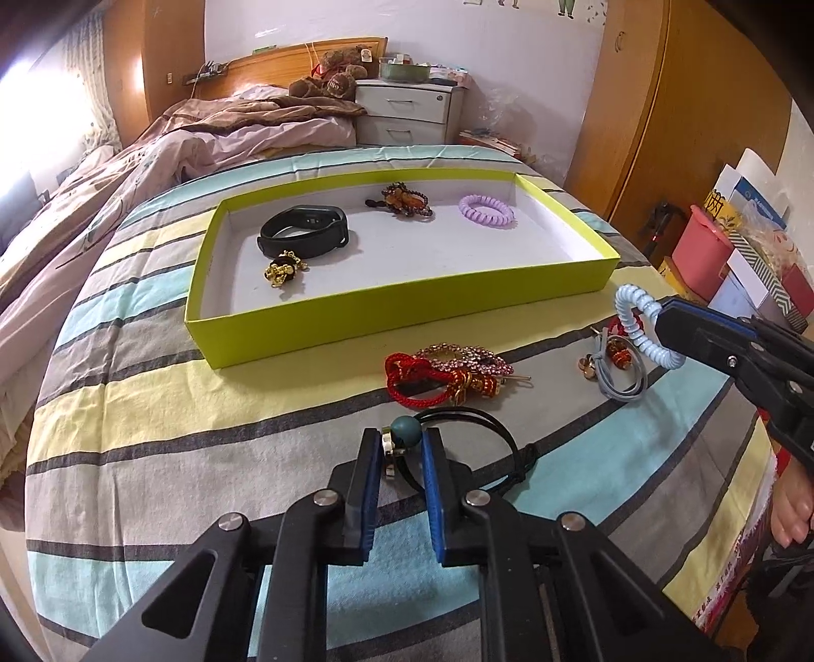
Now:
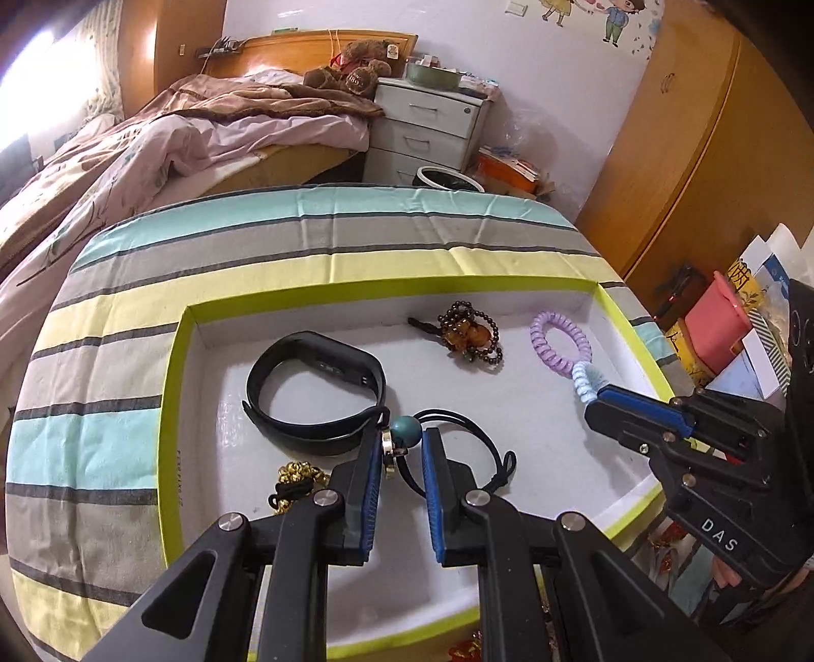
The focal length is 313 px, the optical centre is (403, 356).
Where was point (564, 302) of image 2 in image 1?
[493, 192]
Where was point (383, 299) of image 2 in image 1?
[346, 188]
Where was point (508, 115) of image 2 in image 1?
[482, 98]
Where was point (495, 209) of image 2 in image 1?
[445, 153]
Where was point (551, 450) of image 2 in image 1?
[474, 258]
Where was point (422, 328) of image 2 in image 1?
[376, 204]
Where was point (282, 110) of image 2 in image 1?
[273, 119]
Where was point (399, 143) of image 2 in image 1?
[383, 136]
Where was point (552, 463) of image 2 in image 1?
[476, 265]
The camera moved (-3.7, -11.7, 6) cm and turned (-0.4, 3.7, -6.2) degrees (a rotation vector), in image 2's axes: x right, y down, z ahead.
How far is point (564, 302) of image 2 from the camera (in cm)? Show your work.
Same point in image 1: (493, 192)
Lens distortion: too large to triangulate
Depth by eye ~ 21.3 cm
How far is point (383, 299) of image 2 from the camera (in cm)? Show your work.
Same point in image 1: (346, 188)
Lens distortion: too large to triangulate
Depth by eye ~ 16.6 cm
